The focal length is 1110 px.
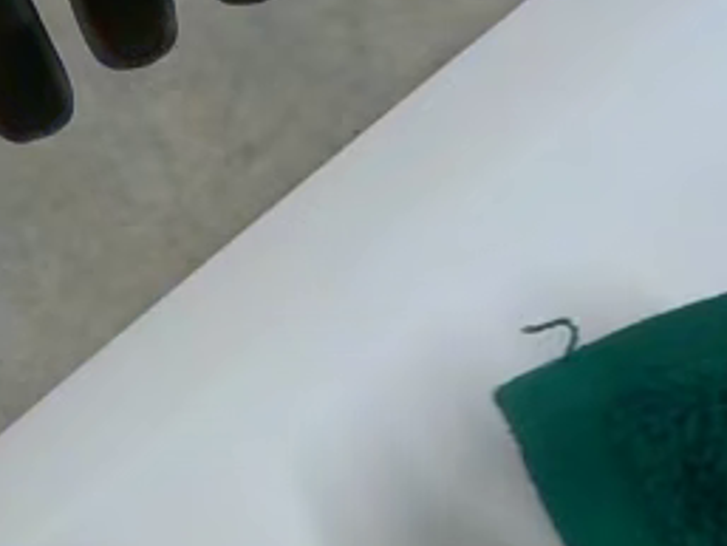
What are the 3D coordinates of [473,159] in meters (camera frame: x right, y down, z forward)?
(0.043, -0.043, 0.430)

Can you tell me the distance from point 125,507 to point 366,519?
0.141 meters

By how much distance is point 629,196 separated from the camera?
0.319 m

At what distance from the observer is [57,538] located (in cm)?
40.4

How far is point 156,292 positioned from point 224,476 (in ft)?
0.837

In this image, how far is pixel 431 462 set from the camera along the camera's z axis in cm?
27.4

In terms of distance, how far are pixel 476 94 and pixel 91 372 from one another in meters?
0.236

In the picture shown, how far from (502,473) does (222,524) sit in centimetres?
10.8

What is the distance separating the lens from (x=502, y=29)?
557 millimetres

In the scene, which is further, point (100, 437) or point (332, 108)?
point (332, 108)

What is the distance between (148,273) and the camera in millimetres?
586

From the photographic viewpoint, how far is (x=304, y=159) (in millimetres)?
583

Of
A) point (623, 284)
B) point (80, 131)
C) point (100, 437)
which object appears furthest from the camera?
point (80, 131)

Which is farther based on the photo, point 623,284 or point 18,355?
point 18,355

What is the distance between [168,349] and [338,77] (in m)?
0.167

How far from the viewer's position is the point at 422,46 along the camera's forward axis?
57.7 cm

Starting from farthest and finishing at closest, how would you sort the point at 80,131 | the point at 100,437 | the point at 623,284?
the point at 80,131, the point at 100,437, the point at 623,284

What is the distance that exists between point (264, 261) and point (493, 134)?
0.429 feet

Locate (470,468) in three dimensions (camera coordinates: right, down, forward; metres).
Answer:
(0.026, 0.047, 0.260)

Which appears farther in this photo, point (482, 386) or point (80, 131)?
point (80, 131)

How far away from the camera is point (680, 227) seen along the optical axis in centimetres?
28.6

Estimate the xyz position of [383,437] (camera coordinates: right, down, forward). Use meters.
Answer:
(0.006, 0.045, 0.302)

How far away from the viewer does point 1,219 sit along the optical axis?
1.858 feet
